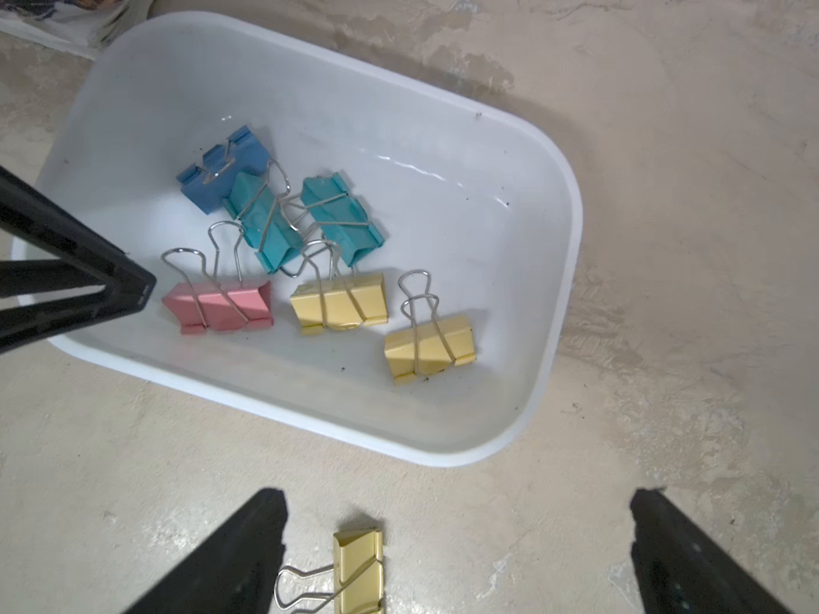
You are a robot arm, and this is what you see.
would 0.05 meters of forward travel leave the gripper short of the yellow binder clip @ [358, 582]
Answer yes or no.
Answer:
yes
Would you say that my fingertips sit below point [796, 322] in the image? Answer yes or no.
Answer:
Yes.
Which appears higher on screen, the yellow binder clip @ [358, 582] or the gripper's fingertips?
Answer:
In the picture, the gripper's fingertips appear higher than the yellow binder clip @ [358, 582].
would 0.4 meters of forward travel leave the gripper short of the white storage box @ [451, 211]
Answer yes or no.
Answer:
no
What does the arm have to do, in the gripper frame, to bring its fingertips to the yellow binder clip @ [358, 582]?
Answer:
Move 0.056 meters left, 0.139 meters down and 0.063 meters forward.
